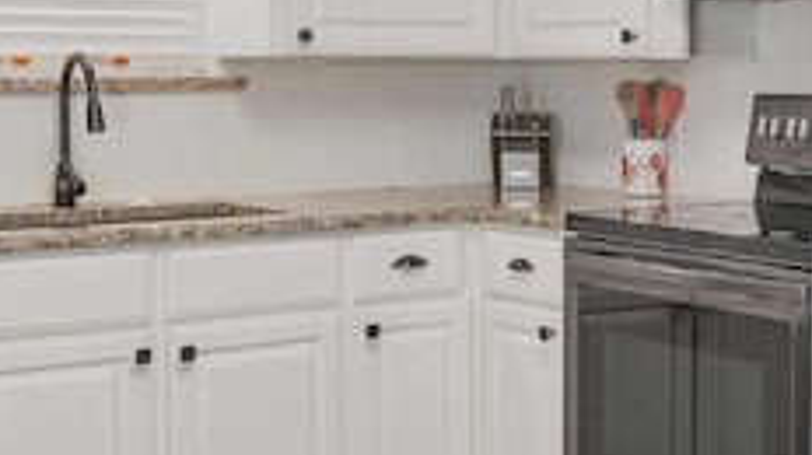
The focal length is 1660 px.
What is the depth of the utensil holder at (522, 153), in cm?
427.7
